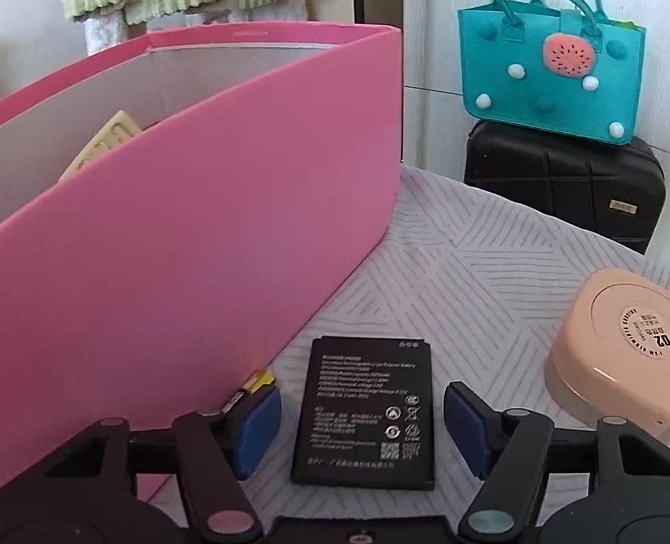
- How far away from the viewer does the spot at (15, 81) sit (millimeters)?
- About 1047 millimeters.
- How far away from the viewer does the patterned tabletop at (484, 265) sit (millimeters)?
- About 226 millimeters.
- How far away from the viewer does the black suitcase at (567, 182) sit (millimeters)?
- About 654 millimeters.
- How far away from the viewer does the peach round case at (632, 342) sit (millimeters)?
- About 146 millimeters.
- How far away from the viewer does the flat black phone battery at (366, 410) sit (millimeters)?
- About 158 millimeters.
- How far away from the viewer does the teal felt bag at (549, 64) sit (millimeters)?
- About 571 millimeters.
